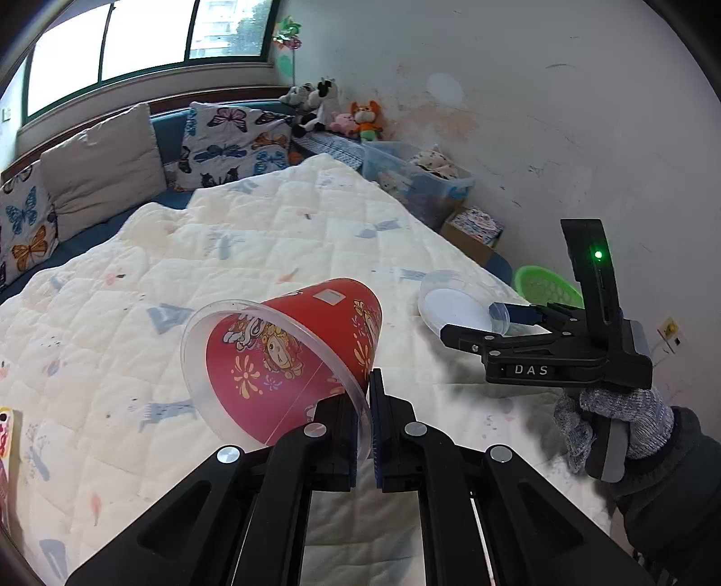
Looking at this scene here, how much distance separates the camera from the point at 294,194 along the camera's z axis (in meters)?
0.399

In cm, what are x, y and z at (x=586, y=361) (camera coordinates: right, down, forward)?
(13.1, 3.2, 11.8)

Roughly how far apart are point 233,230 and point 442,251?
0.945 ft

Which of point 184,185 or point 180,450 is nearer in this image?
point 180,450

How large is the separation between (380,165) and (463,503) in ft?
3.737

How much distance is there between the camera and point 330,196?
16.64 inches

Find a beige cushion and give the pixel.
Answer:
[104, 167]

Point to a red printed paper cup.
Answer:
(298,352)

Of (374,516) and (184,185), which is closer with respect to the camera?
(374,516)

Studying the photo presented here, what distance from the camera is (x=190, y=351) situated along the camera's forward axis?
11.2cm

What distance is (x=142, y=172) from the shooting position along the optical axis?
32.53 inches

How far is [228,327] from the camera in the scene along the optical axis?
0.118 m

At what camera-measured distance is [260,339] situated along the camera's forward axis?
13.0cm

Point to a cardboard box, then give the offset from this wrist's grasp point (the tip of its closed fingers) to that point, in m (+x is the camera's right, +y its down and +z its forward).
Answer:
(473, 230), offset (0.443, -0.330, 0.852)

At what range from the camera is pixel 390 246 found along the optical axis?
362 millimetres

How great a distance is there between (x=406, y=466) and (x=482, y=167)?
121.9 centimetres

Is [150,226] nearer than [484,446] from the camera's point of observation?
No

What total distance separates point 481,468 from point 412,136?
1392 millimetres

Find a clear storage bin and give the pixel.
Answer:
(415, 180)

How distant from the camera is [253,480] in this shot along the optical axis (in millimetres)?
61

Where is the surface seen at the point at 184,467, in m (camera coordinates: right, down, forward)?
(-0.118, 0.109, 0.137)

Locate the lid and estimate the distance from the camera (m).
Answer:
[455,304], 0.251 m
